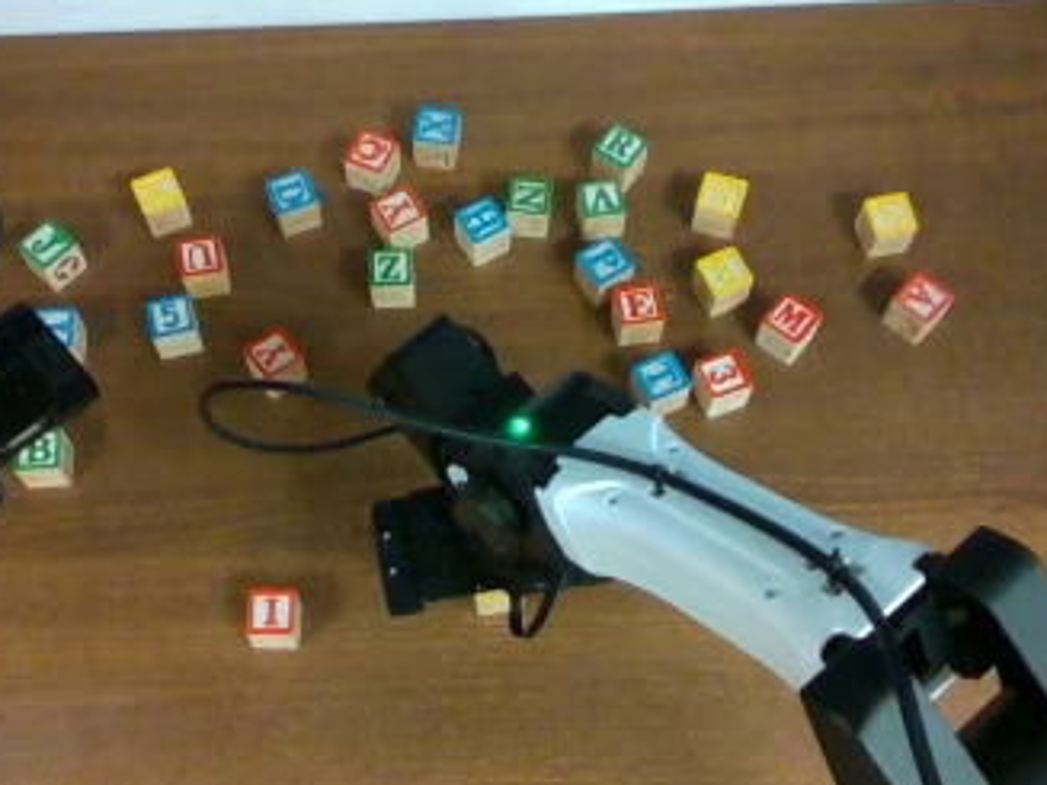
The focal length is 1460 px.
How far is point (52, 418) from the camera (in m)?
0.754
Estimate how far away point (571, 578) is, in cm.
82.2
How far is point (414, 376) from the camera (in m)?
0.711
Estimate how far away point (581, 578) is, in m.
0.826
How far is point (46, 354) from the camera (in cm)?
77.5
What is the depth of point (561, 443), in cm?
63.3
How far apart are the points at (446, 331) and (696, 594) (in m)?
0.210
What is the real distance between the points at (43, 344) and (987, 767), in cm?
51.6
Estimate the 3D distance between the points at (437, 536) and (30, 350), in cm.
24.1
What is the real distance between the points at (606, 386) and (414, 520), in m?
0.201
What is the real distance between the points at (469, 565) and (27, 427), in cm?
24.7
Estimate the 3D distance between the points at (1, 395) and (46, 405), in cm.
2.3
